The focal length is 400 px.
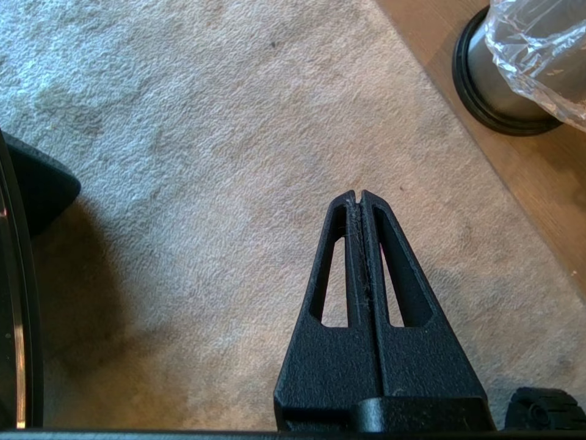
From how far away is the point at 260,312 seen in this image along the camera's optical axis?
646mm

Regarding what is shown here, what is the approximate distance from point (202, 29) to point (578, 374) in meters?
0.84

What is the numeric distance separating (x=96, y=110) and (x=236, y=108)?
230 millimetres

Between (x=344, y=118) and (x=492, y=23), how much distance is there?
0.27 metres

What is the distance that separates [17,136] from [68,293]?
0.27m

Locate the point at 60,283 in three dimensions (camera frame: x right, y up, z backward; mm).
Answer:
(-375, -104, -670)

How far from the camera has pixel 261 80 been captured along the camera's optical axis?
0.67 m

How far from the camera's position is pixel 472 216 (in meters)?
0.63

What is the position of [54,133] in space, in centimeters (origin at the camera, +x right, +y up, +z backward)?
(-39.0, 14.1, -68.4)

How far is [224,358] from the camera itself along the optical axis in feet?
2.12

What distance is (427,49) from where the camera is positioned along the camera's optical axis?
656 millimetres

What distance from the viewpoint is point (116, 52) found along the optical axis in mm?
685

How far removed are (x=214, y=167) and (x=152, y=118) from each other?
0.427 feet

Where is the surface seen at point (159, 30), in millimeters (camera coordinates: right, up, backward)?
(-220, 313, -683)

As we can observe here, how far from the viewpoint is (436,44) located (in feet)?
2.15

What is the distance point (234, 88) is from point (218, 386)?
0.48m

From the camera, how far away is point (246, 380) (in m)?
0.64

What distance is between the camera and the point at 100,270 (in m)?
0.67
